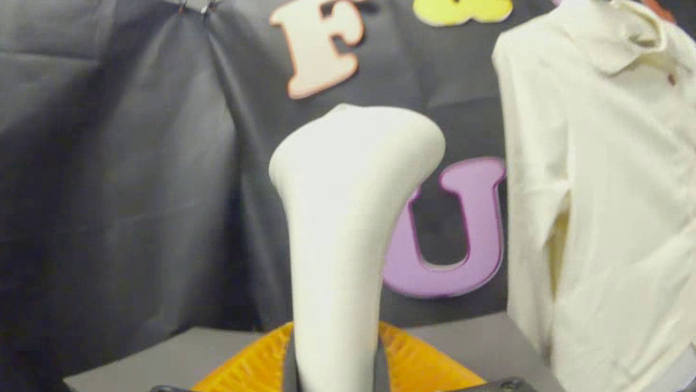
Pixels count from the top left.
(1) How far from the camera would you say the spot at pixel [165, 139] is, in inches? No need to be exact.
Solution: Approx. 21 in.
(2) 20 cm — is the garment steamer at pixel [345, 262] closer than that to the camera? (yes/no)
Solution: Yes.
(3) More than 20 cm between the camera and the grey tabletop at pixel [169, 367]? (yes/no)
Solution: Yes.
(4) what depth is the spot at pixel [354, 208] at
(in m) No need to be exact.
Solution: Approx. 0.12 m.
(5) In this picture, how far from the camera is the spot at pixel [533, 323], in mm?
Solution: Approx. 250 mm.
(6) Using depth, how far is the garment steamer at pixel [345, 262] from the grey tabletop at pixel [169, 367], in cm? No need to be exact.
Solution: Approx. 39 cm.
